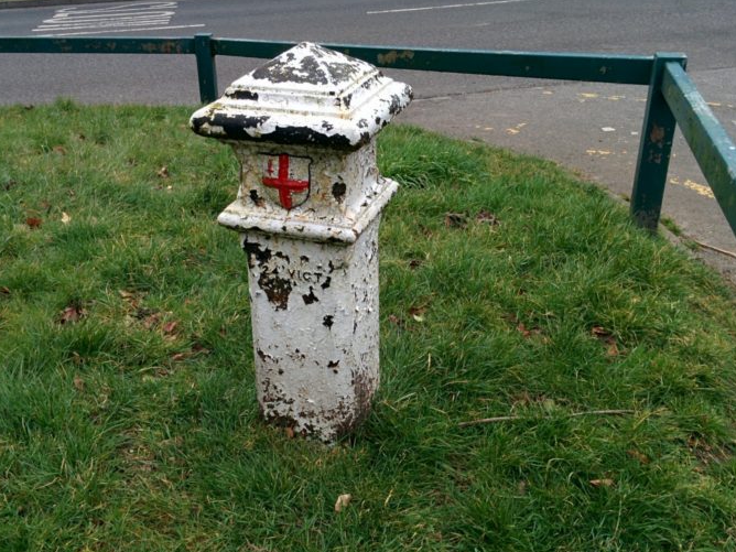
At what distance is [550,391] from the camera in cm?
302

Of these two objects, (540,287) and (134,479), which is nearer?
(134,479)

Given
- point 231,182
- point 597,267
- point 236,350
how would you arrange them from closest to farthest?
point 236,350
point 597,267
point 231,182

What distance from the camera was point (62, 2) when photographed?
15.5m

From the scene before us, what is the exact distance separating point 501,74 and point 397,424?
2520 millimetres

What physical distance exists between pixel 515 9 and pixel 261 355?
1123 centimetres

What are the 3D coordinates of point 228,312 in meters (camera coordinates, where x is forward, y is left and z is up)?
(3.45, 0.59, -0.15)

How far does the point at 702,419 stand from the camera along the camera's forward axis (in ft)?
9.41

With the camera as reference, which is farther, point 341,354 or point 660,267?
point 660,267

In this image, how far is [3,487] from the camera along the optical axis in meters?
2.48

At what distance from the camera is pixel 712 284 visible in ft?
12.9

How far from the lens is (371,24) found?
11979 millimetres

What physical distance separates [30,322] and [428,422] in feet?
5.57

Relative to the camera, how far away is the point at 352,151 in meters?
2.14

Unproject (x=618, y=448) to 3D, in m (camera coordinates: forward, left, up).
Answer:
(2.67, -0.81, -0.56)

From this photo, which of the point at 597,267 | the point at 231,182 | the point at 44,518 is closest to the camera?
the point at 44,518

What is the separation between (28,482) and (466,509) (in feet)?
4.41

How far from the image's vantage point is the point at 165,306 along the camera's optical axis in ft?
11.6

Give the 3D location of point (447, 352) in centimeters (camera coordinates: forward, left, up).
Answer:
(312, -30, -29)

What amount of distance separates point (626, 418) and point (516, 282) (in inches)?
39.9

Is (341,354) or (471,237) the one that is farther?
(471,237)

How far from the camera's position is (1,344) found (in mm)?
3161

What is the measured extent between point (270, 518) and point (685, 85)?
2.62m
